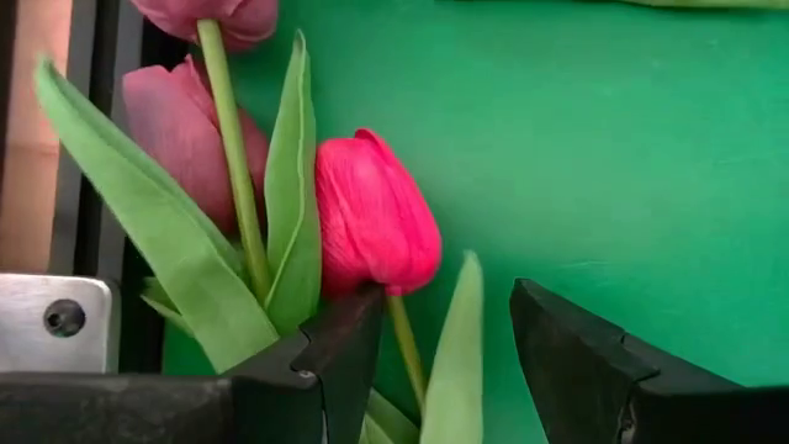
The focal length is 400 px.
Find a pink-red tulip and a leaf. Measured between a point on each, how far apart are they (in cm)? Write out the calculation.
Pink-red tulip: at (376, 217), depth ≈ 9.8 cm
Leaf: at (291, 210), depth ≈ 9.8 cm
Gap in the image plane ≈ 2.1 cm
Depth gap = 9.8 - 9.8 = 0.0 cm
Total distance = √(gap in the image plane² + depth gap²) = √(2.1² + 0.0²) = 2.1 cm
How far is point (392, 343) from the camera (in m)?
0.120
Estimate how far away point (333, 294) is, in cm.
10.4
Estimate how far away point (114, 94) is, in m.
0.114
